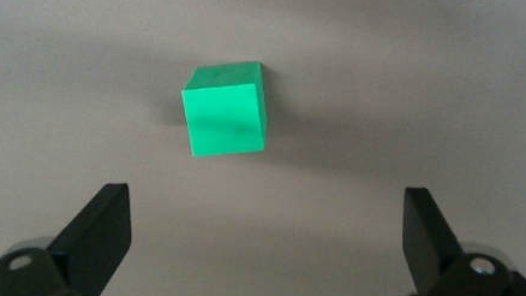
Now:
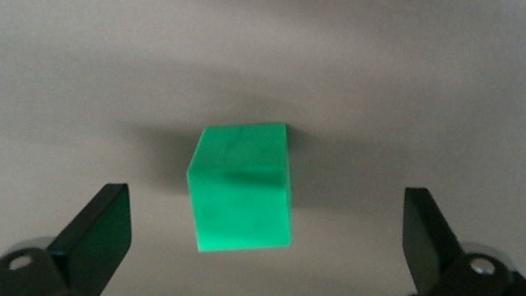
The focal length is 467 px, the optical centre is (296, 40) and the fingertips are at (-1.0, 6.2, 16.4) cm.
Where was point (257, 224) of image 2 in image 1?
[237, 131]
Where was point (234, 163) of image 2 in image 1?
[219, 84]
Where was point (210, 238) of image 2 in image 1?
[201, 145]
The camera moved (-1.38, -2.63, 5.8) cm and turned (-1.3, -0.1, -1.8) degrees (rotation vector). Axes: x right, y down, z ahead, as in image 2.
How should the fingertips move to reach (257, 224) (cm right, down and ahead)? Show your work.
Match in image 1: (237, 131)
Lens distortion: small
With the camera's turn undone = (237, 131) rotated by (1.3, 0.1, 1.8) degrees = (235, 118)
Parallax in y = 118 - 224 = -106 px
Pixels from centre = 118 - 40 = 78 px
Depth = (focal length * move down - pixels from centre * move ahead) / parallax = (467 * (-2.63) - 78 * 5.8) / (-106) = (-1228.21 - 452.4) / (-106) = -1680.61 / (-106) = 15.9 cm
Right of the camera = (x - centre x) * depth / focal length = (257 - 296) * 15.9 / 467 = -1.3 cm
Down from the camera = (y - centre y) * depth / focal length = (224 - 40) * 15.9 / 467 = 6.3 cm
Offset = (right, down, depth) - fingertips = (-1.3, 6.3, 15.9) - (-1.0, 6.2, 16.4) = (-0.3, 0.1, -0.5) cm
If I closed now, would that point be between the fingertips? yes
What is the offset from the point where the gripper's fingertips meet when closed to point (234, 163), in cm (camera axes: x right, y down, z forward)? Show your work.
Match in image 1: (219, 84)
Lens distortion: small
With the camera's turn undone = (219, 84) rotated by (1.3, 0.1, 1.8) degrees = (219, 71)
Parallax in y = 71 - 163 = -92 px
Pixels from centre = 71 - 40 = 31 px
Depth = (focal length * move down - pixels from centre * move ahead) / parallax = (467 * (-2.63) - 31 * 5.8) / (-92) = (-1228.21 - 179.8) / (-92) = -1408.01 / (-92) = 15.3 cm
Right of the camera = (x - centre x) * depth / focal length = (234 - 296) * 15.3 / 467 = -2.0 cm
Down from the camera = (y - centre y) * depth / focal length = (163 - 40) * 15.3 / 467 = 4.0 cm
Offset = (right, down, depth) - fingertips = (-2.0, 4.0, 15.3) - (-1.0, 6.2, 16.4) = (-1.0, -2.2, -1.1) cm
If I closed now, would that point be between the fingertips? no
